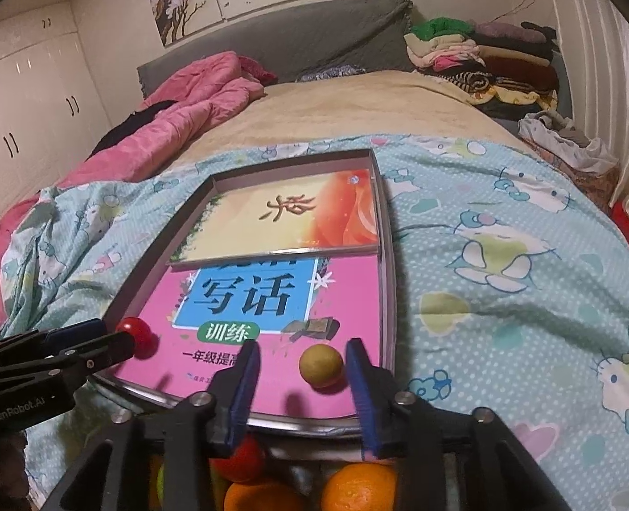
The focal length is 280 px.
- please estimate depth for the small yellow-green fruit at column 322, row 365
[a] 19.8 centimeters [b] 12.9 centimeters
- b
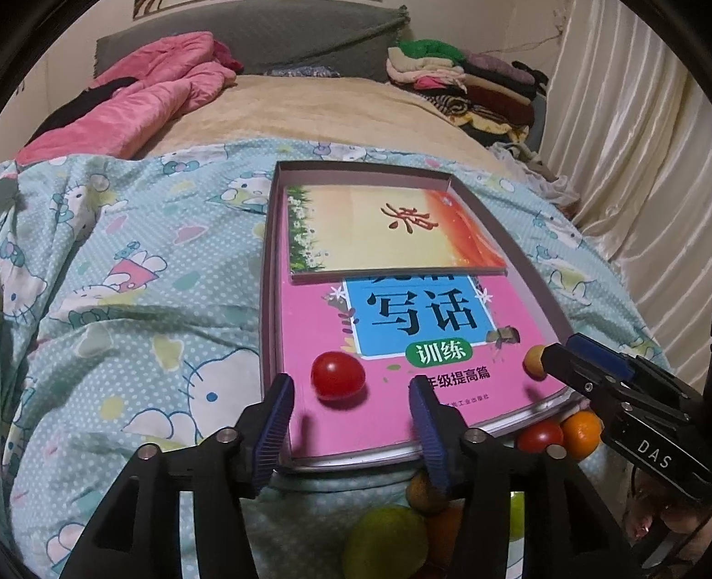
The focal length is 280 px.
- please estimate depth for the pink book at column 397, row 407
[a] 33.6 centimeters [b] 15.3 centimeters
- b
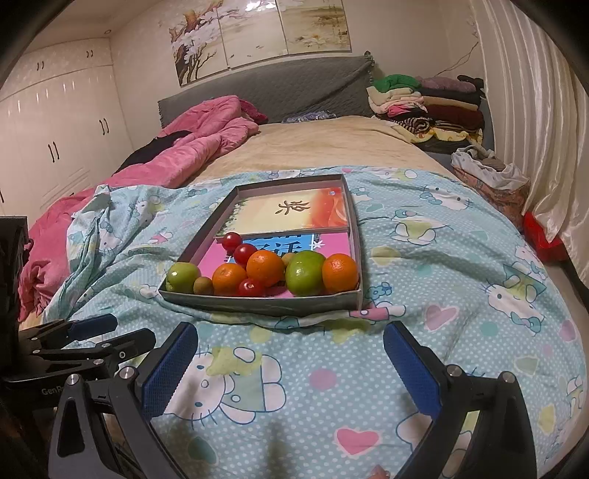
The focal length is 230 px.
- please estimate depth for the box at column 265, row 301
[a] 41.3 centimeters [b] 20.3 centimeters
- b
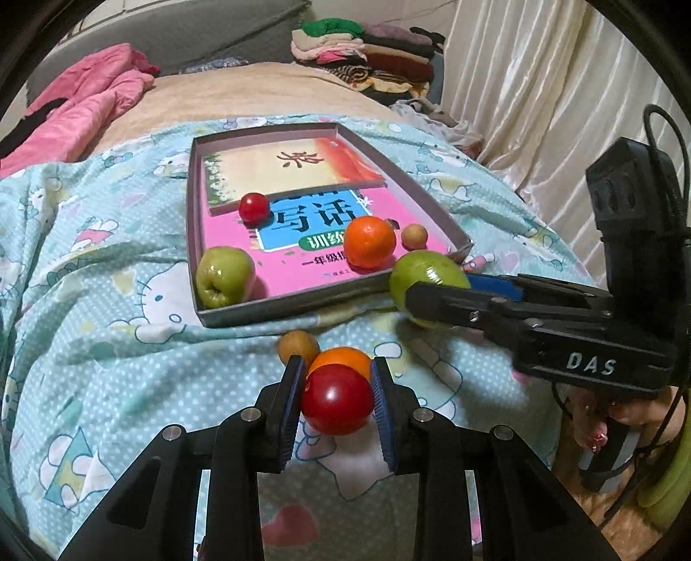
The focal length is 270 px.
- please estimate depth for the red tomato at column 337, row 399
[a] 6.5 centimeters [b] 13.8 centimeters [c] 9.5 centimeters
- c
